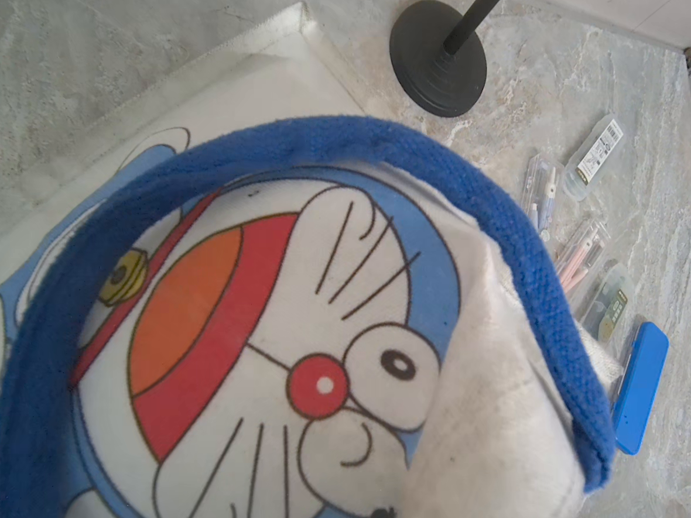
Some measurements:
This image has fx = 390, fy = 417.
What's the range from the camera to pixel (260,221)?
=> ~14.0 centimetres
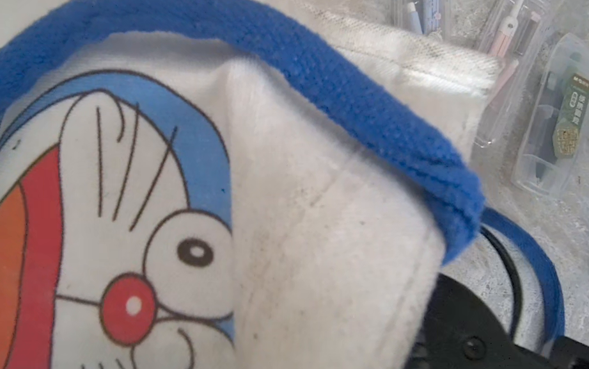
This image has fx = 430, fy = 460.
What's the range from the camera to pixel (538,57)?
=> ~39.8 centimetres
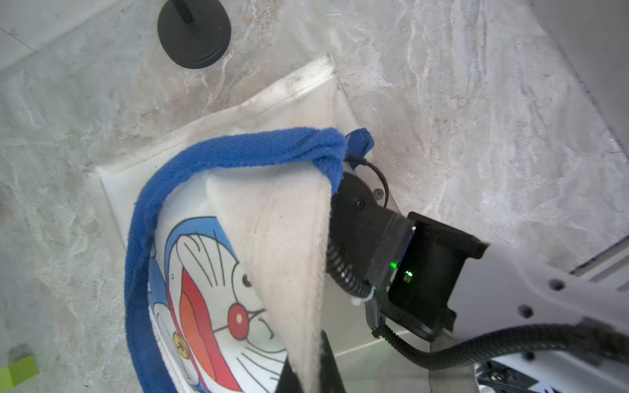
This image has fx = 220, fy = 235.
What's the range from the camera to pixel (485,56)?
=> ~34.6 centimetres
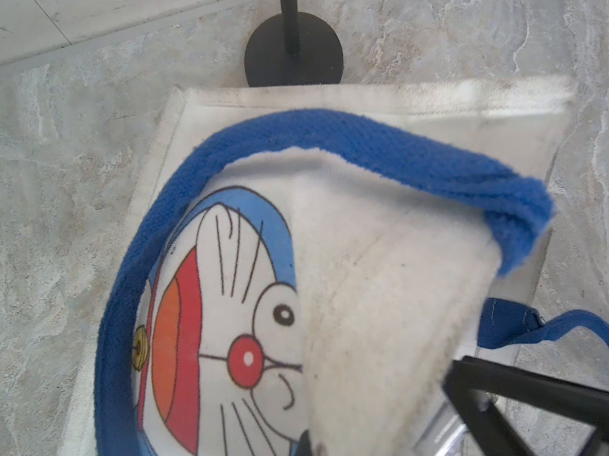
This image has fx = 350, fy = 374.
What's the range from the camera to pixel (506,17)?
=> ~40.2 centimetres
